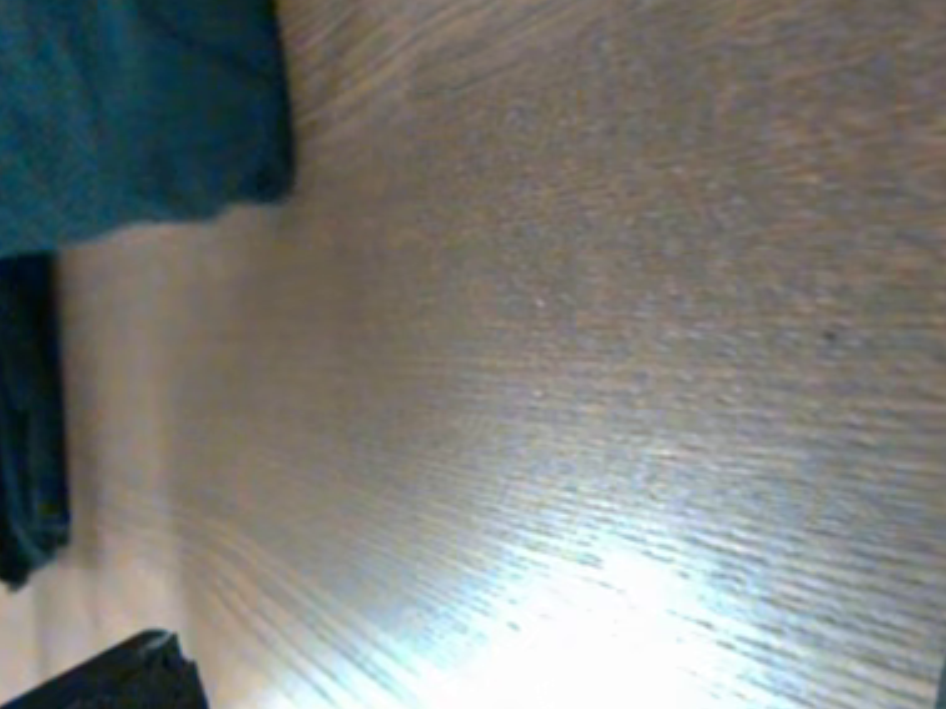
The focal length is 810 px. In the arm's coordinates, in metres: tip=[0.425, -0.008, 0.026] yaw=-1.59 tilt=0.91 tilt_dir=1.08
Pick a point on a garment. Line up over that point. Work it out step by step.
Garment: at (36, 91)
Going straight down, the gripper lands at: (764, 603)
Error right in the picture ≈ -0.231 m
Error up in the picture ≈ 0.115 m
Picture right, in the arm's axes = (cos(yaw), sin(yaw)) = (cos(-1.59), sin(-1.59)) = (-0.019, -1.000)
Picture up, in the arm's axes = (-sin(yaw), cos(yaw)) = (1.000, -0.019)
Move = error right × picture right + error up × picture up = -0.231 × (-0.019, -1.000) + 0.115 × (1.000, -0.019) = (0.119, 0.229) m
New position = tip + move = (0.425, -0.008) + (0.119, 0.229) = (0.544, 0.221) m
Length of the move = √(0.119² + 0.229²) = 0.258 m
Lined up before moving (within 0.02 m)? 0.258 ≥ 0.02, so no
